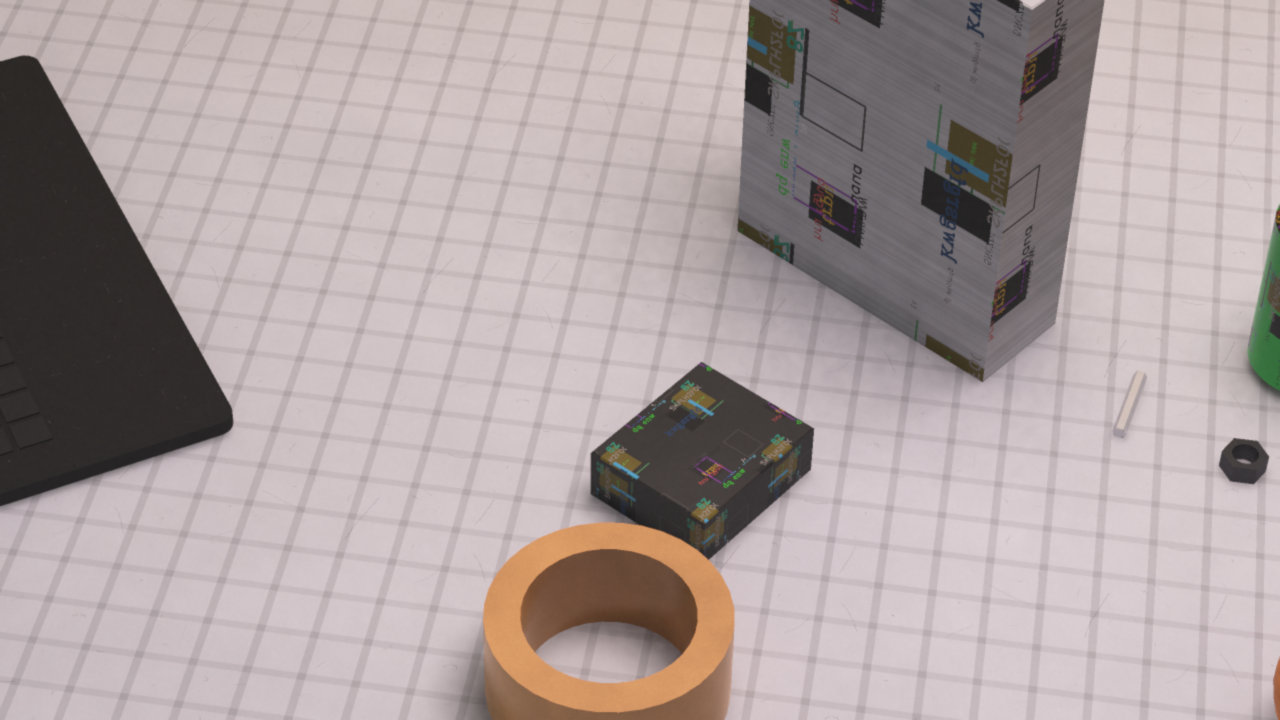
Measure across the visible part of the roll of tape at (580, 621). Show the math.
Actual size ≈ 10.7 cm
Edge pixels: (483, 621), (734, 621)
Apparent size = 734 - 483 = 251 px
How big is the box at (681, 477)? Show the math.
Actual size ≈ 8.6 cm
Edge pixels: (633, 520), (768, 401)
Apparent size = √((768 - 633)² + (520 - 401)²) = 180 px
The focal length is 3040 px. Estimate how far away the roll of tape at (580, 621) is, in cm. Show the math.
Distance from the camera = focal length × actual size / apparent size = 3040 × 10.7 / 251 = 129.6 cm
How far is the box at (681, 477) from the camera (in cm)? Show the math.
Distance from the camera = focal length × actual size / apparent size = 3040 × 8.6 / 180 = 145.2 cm
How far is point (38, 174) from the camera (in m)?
1.56
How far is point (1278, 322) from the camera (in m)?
1.44
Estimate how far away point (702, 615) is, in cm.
130.0
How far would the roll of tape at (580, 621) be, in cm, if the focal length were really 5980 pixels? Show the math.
Distance from the camera = focal length × actual size / apparent size = 5980 × 10.7 / 251 = 254.9 cm
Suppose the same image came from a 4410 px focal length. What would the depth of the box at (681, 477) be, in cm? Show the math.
Distance from the camera = focal length × actual size / apparent size = 4410 × 8.6 / 180 = 210.7 cm
